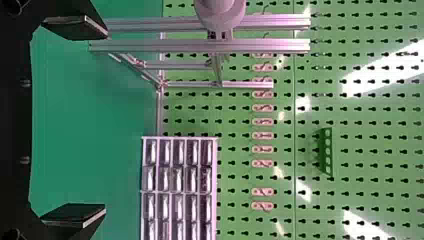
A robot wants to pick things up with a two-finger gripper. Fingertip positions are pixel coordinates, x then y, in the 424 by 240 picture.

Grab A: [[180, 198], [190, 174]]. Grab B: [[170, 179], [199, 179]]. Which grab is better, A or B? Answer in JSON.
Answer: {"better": "B", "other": "finger_hits_object"}

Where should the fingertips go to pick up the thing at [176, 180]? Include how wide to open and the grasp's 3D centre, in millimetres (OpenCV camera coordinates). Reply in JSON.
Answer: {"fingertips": [[170, 179], [200, 180]], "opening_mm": 88, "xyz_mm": [-82, 171, 638]}

